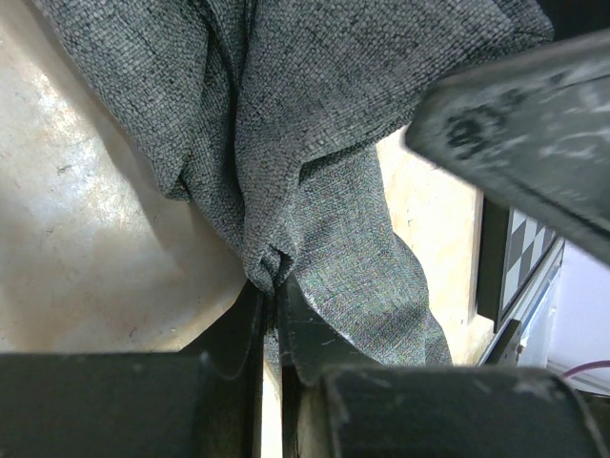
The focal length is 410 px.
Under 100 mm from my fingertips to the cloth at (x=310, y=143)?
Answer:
Yes.
